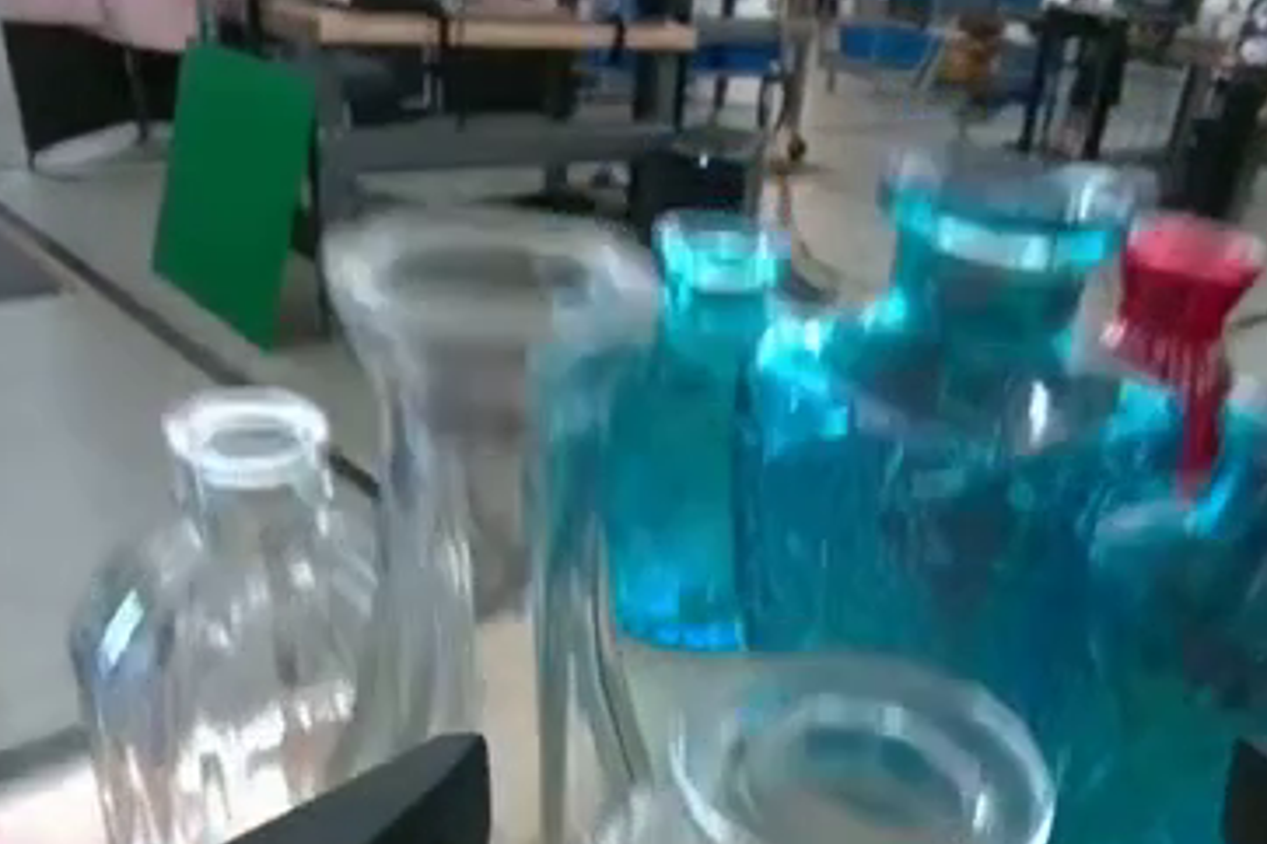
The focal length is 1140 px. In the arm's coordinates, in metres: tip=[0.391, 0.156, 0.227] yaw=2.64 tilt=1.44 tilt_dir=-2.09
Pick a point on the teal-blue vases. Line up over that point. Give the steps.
Teal-blue vases: at (1048, 509)
Going straight down, the gripper lands at: (875, 788)
Gap right in the picture ≈ 0.040 m
Gap up in the picture ≈ 0.097 m
Picture right, in the arm's axes = (cos(yaw), sin(yaw)) = (cos(2.64), sin(2.64)) = (-0.877, 0.481)
Picture up, in the arm's axes = (-sin(yaw), cos(yaw)) = (-0.481, -0.877)
Move = gap right × picture right + gap up × picture up = 0.040 × (-0.877, 0.481) + 0.097 × (-0.481, -0.877) = (-0.082, -0.066) m
Target = tip + move = (0.391, 0.156) + (-0.082, -0.066) = (0.309, 0.090) m
Distance to move = √((-0.082)² + (-0.066)²) = 0.105 m
Lined up before the move (within 0.02 m)? 0.105 ≥ 0.02, so no
